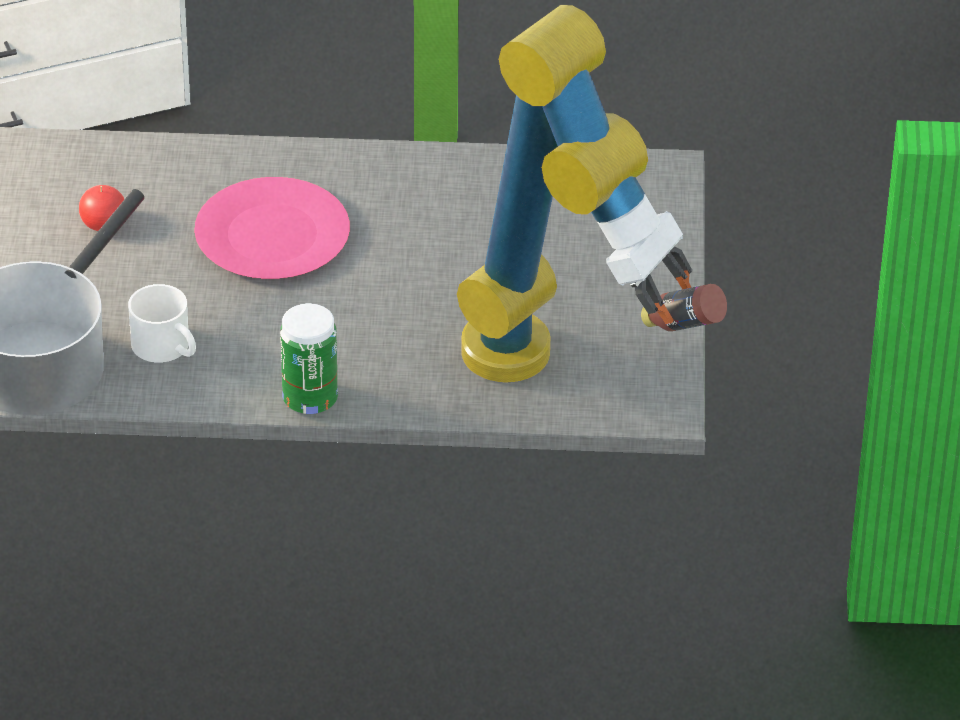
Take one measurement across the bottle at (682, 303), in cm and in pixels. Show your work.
Actual size ≈ 5.1 cm
Edge pixels: (680, 290), (687, 328)
Size in pixels = √((687 - 680)² + (328 - 290)²) = 39 px
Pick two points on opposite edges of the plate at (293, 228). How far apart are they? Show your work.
Actual size ≈ 22.8 cm
Edge pixels: (195, 228), (349, 228)
Size in pixels = 349 - 195 = 154 px
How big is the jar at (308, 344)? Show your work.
Actual size ≈ 16.0 cm
Edge pixels: (307, 304), (310, 413)
Size in pixels = √((310 - 307)² + (413 - 304)²) = 109 px
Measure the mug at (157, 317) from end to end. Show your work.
Actual size ≈ 11.4 cm
Edge pixels: (151, 285), (166, 361)
Size in pixels = √((166 - 151)² + (361 - 285)²) = 77 px
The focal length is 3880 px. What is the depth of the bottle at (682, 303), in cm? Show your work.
Distance from the camera = focal length × actual size / size in pixels = 3880 × 5.1 / 39 = 507.4 cm
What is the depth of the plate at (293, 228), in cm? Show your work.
Distance from the camera = focal length × actual size / size in pixels = 3880 × 22.8 / 154 = 574.4 cm
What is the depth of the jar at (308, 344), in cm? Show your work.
Distance from the camera = focal length × actual size / size in pixels = 3880 × 16.0 / 109 = 569.5 cm
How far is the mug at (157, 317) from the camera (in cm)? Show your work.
Distance from the camera = focal length × actual size / size in pixels = 3880 × 11.4 / 77 = 574.4 cm
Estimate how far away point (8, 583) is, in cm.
621.4
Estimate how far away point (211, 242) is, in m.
5.721
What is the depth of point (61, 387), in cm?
544.4
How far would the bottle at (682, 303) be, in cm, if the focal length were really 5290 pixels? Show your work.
Distance from the camera = focal length × actual size / size in pixels = 5290 × 5.1 / 39 = 691.8 cm
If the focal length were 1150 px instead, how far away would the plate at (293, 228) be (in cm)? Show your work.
Distance from the camera = focal length × actual size / size in pixels = 1150 × 22.8 / 154 = 170.3 cm
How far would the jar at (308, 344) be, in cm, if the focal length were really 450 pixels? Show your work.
Distance from the camera = focal length × actual size / size in pixels = 450 × 16.0 / 109 = 66.1 cm
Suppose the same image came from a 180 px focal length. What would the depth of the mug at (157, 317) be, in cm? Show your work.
Distance from the camera = focal length × actual size / size in pixels = 180 × 11.4 / 77 = 26.6 cm
